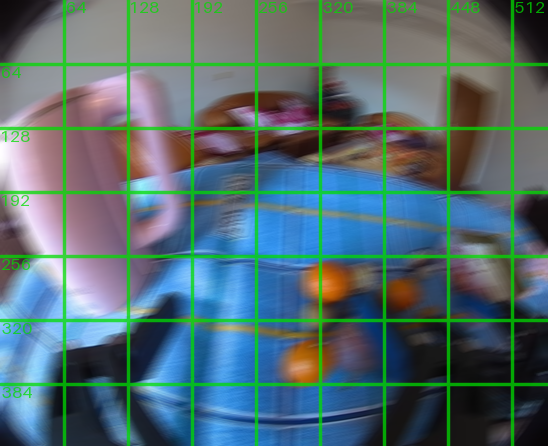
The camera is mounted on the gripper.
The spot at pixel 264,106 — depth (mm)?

About 2326 millimeters.

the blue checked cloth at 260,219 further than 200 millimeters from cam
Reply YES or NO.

YES.

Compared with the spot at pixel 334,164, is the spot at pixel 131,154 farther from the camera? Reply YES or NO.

NO.

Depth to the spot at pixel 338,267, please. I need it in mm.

About 188 millimeters.

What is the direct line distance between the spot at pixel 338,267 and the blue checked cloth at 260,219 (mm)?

About 117 millimeters.

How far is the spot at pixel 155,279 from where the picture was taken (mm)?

About 213 millimeters.

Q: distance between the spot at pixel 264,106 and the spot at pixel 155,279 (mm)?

About 2705 millimeters.

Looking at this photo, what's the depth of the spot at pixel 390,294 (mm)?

About 187 millimeters.

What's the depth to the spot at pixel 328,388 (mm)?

About 133 millimeters.

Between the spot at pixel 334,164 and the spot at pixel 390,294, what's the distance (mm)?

About 1324 millimeters.

